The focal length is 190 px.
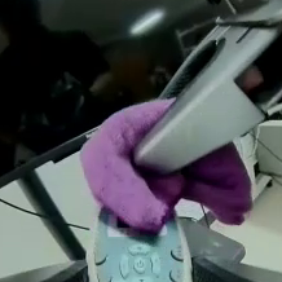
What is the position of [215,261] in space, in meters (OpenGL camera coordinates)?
(0.033, -0.054, -0.074)

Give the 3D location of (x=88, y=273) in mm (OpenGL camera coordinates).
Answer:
(-25, -63, -79)

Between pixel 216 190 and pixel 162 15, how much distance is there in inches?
14.78

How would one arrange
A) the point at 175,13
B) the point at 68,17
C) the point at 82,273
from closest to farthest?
1. the point at 82,273
2. the point at 68,17
3. the point at 175,13

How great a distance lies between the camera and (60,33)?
0.891 ft

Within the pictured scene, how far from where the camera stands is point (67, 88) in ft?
0.93

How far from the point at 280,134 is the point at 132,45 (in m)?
1.38

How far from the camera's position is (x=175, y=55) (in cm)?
38.4

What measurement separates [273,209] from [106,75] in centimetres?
138.1

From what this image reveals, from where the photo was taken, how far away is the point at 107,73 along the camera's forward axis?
0.32 meters

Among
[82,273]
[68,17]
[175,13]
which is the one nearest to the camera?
[82,273]

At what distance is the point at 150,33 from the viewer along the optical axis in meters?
0.35

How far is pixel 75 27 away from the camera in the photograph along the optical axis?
0.928 feet

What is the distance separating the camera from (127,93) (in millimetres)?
335

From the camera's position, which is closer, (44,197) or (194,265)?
(194,265)

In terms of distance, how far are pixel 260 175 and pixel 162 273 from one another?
1.71 metres

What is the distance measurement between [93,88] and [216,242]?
46.8cm

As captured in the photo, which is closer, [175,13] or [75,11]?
[75,11]

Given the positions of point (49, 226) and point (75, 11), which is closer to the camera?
point (75, 11)

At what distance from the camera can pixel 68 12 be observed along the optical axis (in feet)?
0.90

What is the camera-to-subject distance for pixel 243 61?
78 millimetres

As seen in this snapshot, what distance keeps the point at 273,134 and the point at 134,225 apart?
5.111 ft

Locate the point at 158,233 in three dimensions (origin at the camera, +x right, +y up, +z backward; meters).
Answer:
(0.009, -0.046, -0.089)
